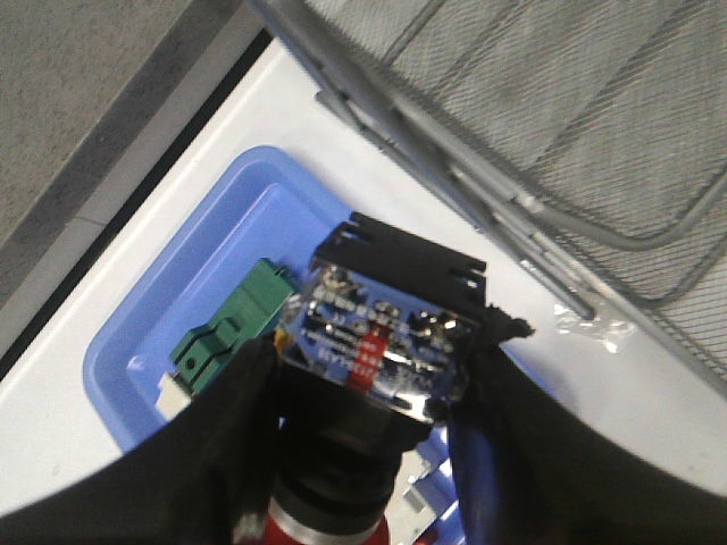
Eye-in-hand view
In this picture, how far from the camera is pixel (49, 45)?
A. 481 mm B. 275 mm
A
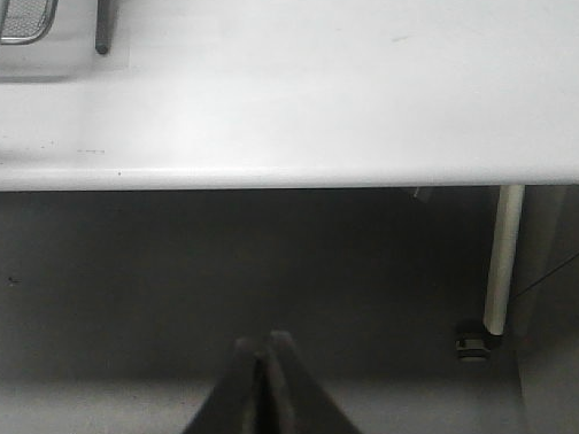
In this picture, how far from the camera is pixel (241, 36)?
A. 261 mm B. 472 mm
B
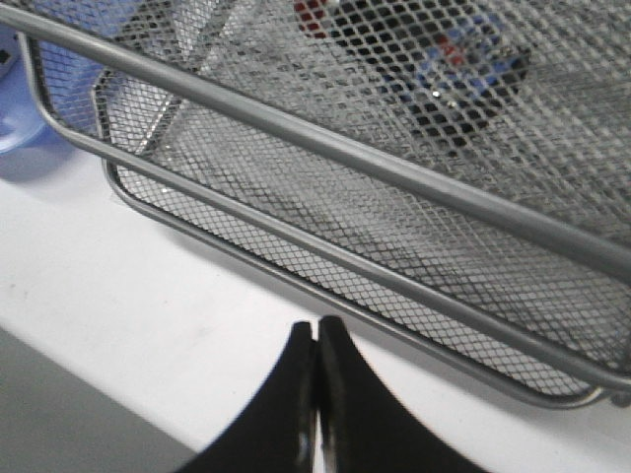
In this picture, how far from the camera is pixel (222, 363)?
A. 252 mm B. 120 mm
A
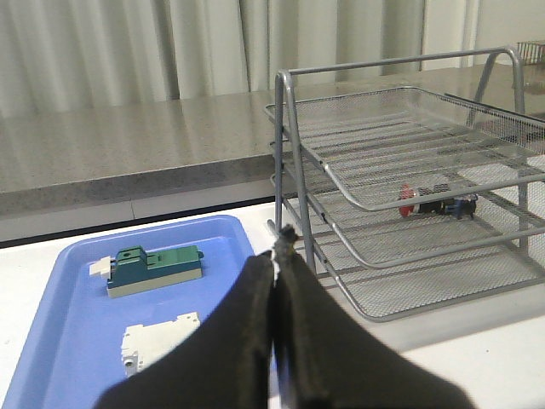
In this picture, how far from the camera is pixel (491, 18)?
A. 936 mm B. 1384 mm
B
